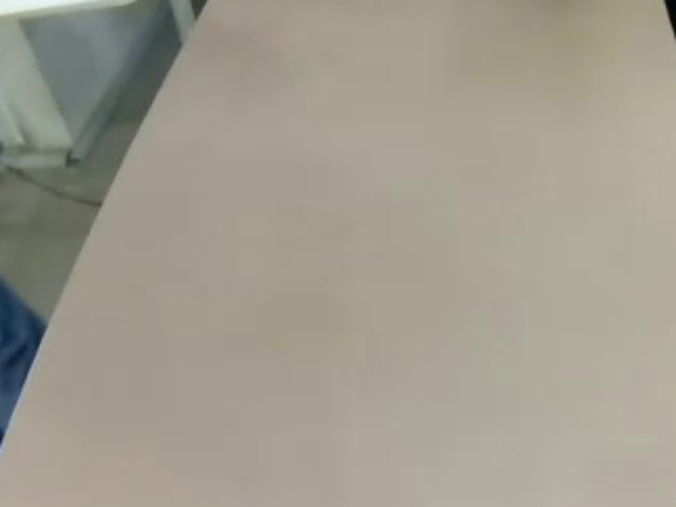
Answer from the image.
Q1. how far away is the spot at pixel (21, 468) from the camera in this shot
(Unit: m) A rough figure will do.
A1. It's roughly 0.56 m from the lens.

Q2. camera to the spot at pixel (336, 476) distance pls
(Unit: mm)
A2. 526 mm, roughly.

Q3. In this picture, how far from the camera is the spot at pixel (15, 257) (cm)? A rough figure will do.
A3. Estimated at 200 cm.

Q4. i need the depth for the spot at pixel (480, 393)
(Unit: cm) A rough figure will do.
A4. 56 cm, roughly.

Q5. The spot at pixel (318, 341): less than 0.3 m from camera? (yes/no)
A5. no

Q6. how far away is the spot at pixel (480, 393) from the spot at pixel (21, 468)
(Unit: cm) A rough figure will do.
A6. Estimated: 37 cm.

